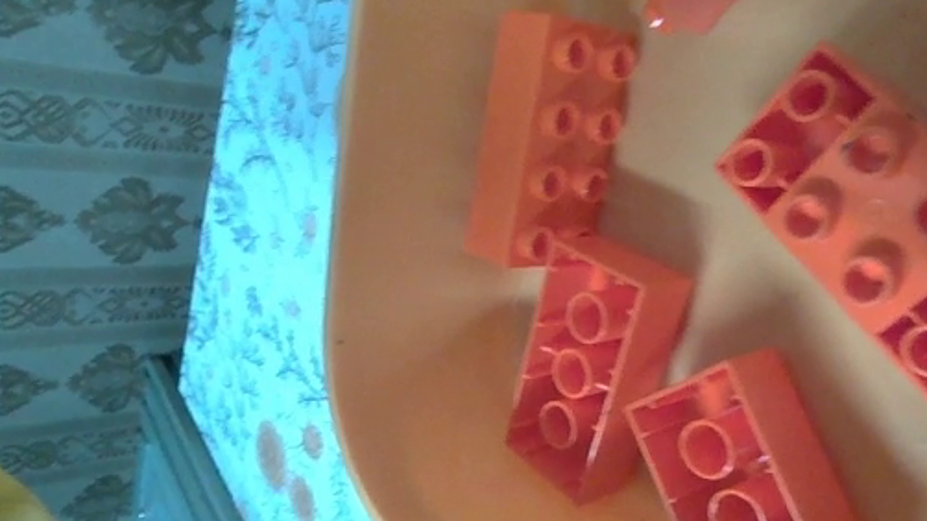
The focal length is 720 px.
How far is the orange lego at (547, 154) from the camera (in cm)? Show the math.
True size ~ 6.1 cm
Endpoints: (528, 264), (572, 20)
Apparent size = sqrt((572 - 528)**2 + (264 - 20)**2) = 248 px
Depth = focal length * true size / apparent size = 720 * 6.1 / 248 = 17.7 cm
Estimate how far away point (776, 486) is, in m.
0.149
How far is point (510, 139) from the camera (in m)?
0.184
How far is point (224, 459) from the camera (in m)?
0.459
